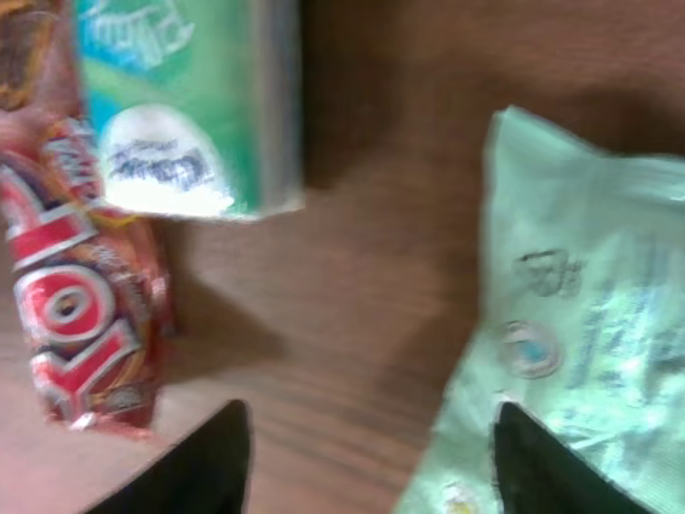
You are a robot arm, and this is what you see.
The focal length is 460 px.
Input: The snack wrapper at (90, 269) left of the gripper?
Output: yes
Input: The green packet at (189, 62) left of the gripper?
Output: yes
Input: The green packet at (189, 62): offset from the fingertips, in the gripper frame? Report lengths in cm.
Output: 4.0 cm left, then 6.8 cm up, then 3.9 cm forward
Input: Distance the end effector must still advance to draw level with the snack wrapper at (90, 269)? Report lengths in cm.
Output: 5.5 cm
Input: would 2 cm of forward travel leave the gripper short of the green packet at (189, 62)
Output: yes
